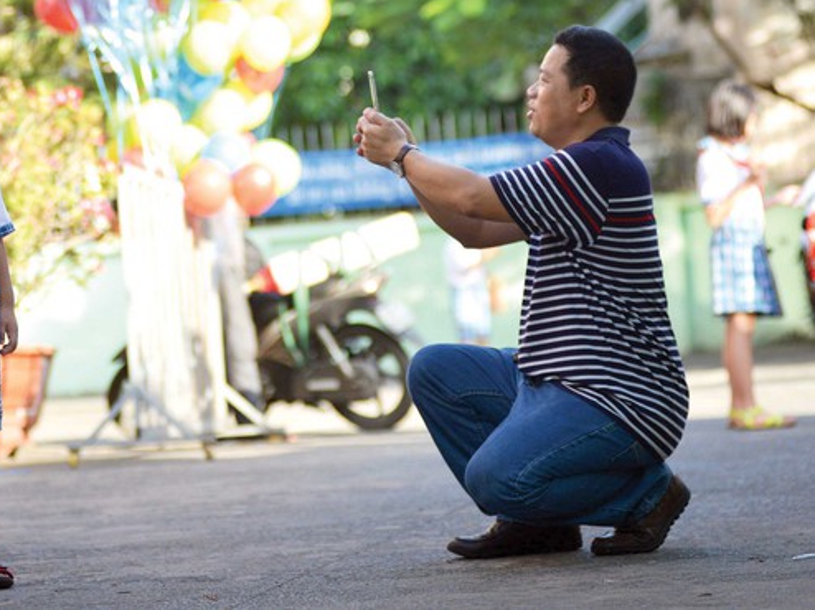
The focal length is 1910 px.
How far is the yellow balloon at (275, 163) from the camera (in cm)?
1068.0
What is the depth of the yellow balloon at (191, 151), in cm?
1045.3
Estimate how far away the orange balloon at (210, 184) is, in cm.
1029.7
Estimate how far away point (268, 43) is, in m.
10.47
